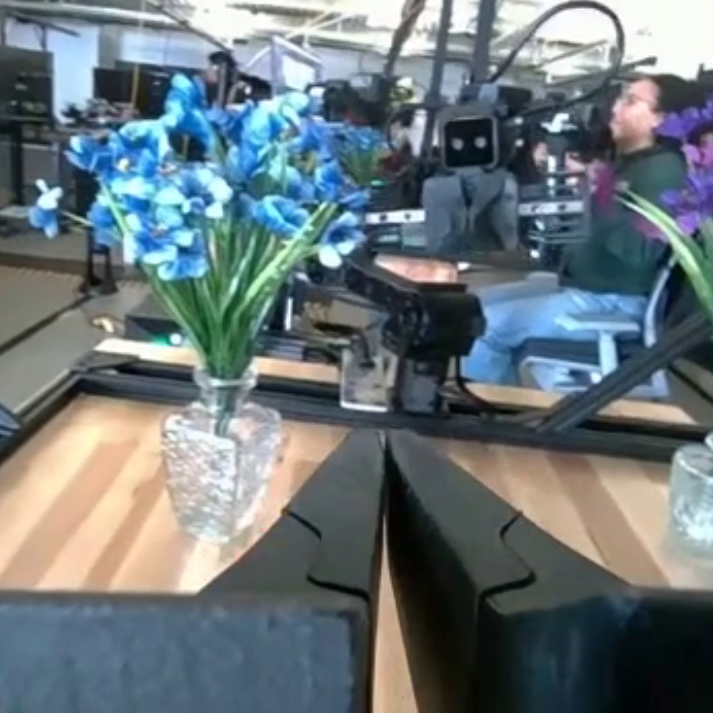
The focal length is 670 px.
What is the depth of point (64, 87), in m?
4.971
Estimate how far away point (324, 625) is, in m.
0.034
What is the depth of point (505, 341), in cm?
219.6
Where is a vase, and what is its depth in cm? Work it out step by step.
Pixel: (223, 433)
Opposite edges: (163, 456), (277, 456)
Span in the image = 277 - 163 = 114 px
True span ≈ 8.1 cm
Distance = focal length * true span / span in the image = 670 * 8.1 / 114 = 47.6 cm
